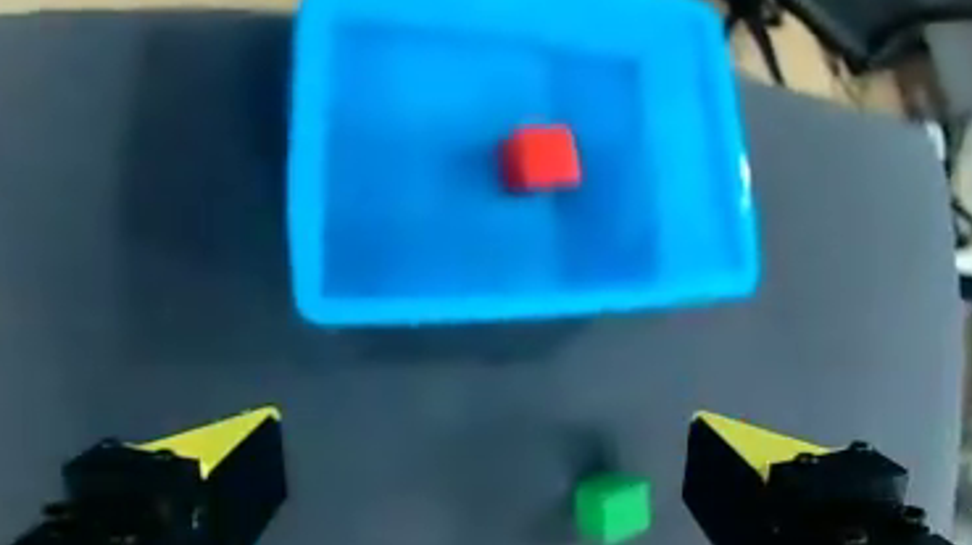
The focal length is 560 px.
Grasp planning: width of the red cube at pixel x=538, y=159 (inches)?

That'd be about 1.6 in.

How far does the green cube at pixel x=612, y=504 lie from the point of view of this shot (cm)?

Around 26.4 cm.

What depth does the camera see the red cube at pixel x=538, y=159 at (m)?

I'd say 0.277 m.

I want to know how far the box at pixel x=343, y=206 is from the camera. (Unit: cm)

Somewhere near 26.7 cm.

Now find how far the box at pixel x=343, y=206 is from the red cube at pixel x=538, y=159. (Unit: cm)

Around 10.0 cm, point to point.

